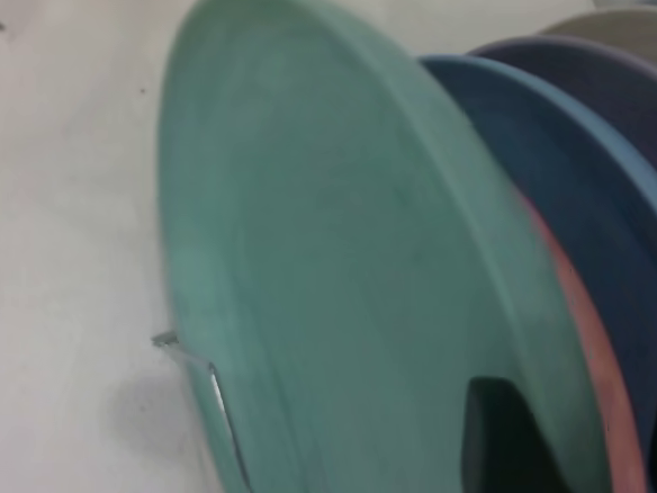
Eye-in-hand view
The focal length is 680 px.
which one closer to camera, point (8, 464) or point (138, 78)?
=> point (8, 464)
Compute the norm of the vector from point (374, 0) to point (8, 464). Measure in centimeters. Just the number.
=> 29.8
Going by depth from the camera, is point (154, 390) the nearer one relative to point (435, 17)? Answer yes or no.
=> Yes
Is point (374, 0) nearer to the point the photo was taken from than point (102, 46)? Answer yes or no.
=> No
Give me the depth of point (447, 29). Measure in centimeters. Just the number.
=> 40.2
